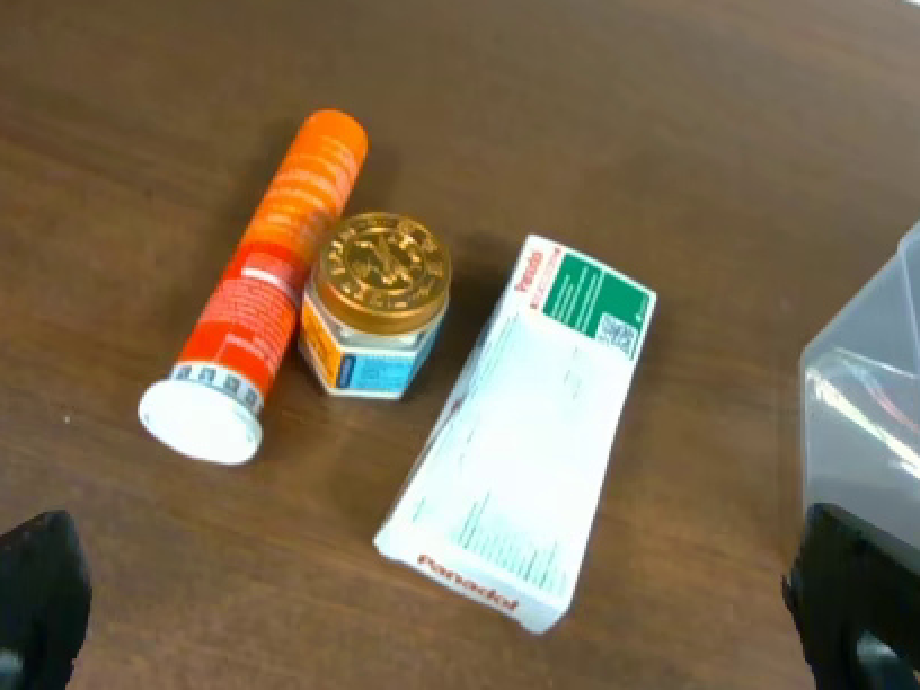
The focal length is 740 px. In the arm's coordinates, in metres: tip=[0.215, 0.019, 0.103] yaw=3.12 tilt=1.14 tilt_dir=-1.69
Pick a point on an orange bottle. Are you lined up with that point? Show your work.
Orange bottle: pixel (201, 404)
Spot straight below the gripper: below the image
Error right in the image ~ -0.046 m
Error up in the image ~ 0.065 m
Image right, in the arm's axes = (cos(yaw), sin(yaw)) = (cos(3.12), sin(3.12)) = (-1.000, 0.022)
Image up, in the arm's axes = (-sin(yaw), cos(yaw)) = (-0.022, -1.000)
Move = error right * image right + error up * image up = -0.046 * (-1.000, 0.022) + 0.065 * (-0.022, -1.000) = (0.045, -0.066) m
Goal = tip + move = (0.215, 0.019) + (0.045, -0.066) = (0.260, -0.047) m
Length of the move = sqrt(0.045**2 + (-0.066)**2) = 0.080 m
Lined up (within 0.02 m)? 0.080 >= 0.02, so no
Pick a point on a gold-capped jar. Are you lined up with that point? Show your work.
Gold-capped jar: pixel (377, 298)
Spot straight below the gripper: below the image
Error right in the image ~ -0.004 m
Error up in the image ~ 0.092 m
Image right, in the arm's axes = (cos(yaw), sin(yaw)) = (cos(3.12), sin(3.12)) = (-1.000, 0.022)
Image up, in the arm's axes = (-sin(yaw), cos(yaw)) = (-0.022, -1.000)
Move = error right * image right + error up * image up = -0.004 * (-1.000, 0.022) + 0.092 * (-0.022, -1.000) = (0.002, -0.092) m
Goal = tip + move = (0.215, 0.019) + (0.002, -0.092) = (0.217, -0.073) m
Length of the move = sqrt(0.002**2 + (-0.092)**2) = 0.092 m
Lined up (within 0.02 m)? 0.092 >= 0.02, so no
